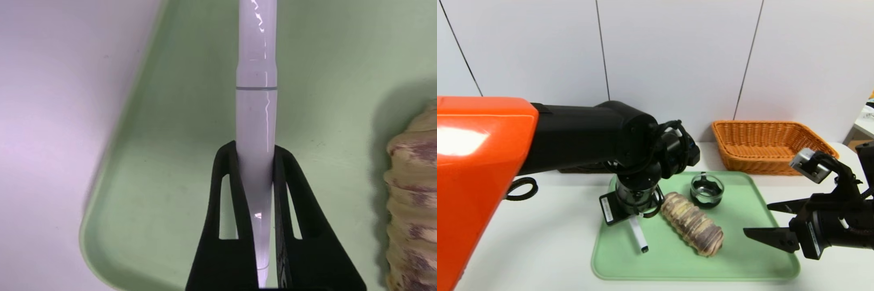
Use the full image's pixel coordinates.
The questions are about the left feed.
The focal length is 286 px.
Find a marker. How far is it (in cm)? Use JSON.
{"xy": [256, 66], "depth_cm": 12.6}
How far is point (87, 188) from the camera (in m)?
0.16
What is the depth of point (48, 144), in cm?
15.6
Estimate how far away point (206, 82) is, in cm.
14.5
